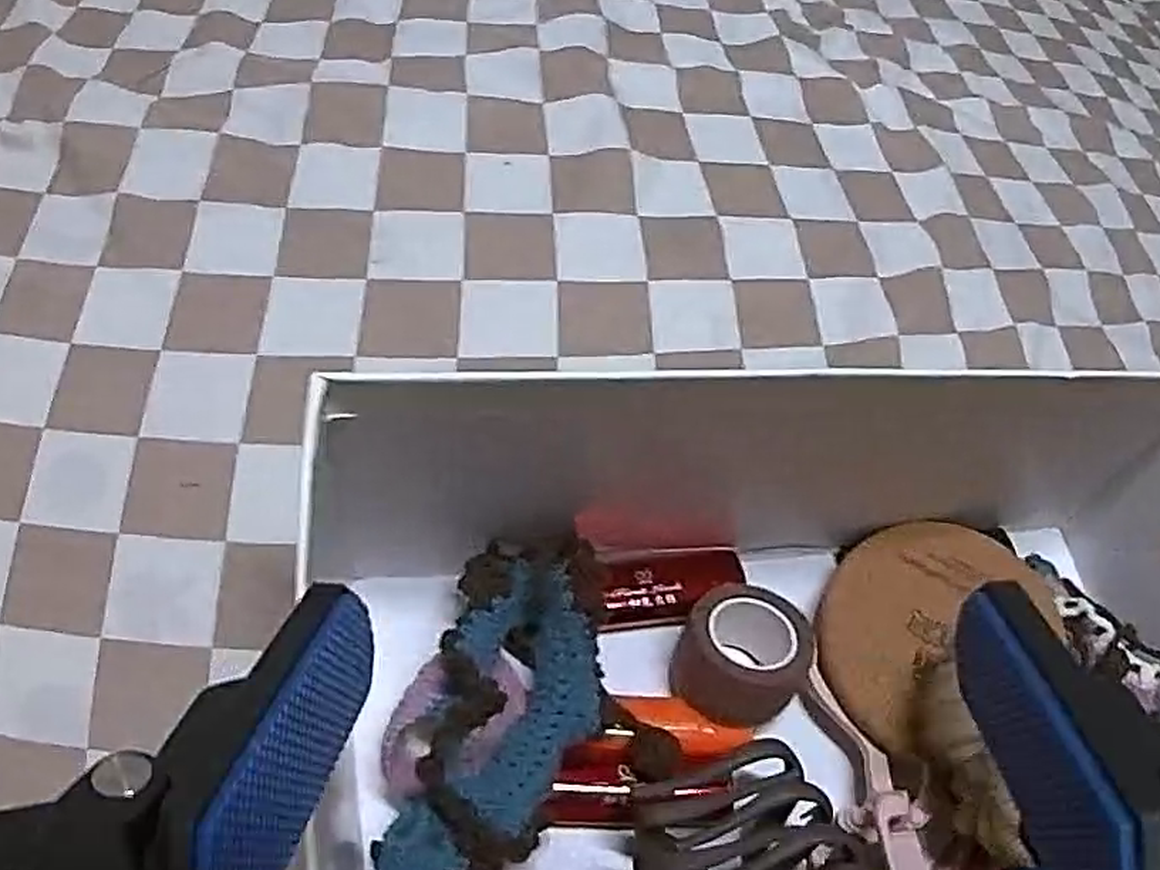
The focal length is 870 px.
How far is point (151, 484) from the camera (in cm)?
26.8
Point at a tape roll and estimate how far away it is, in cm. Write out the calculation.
Pixel: (748, 648)
Endpoints: (685, 624), (801, 689)
Span in the image = sqrt((801 - 685)^2 + (689 - 624)^2) = 133 px
Physical span: about 4.2 cm
Distance from the camera = focal length * physical span / span in the image = 870 * 4.2 / 133 = 27.5 cm
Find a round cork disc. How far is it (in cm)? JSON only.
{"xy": [890, 604], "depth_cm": 29.3}
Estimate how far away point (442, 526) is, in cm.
25.0
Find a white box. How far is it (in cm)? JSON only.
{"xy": [1150, 489], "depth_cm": 31.1}
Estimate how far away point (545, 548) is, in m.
0.262
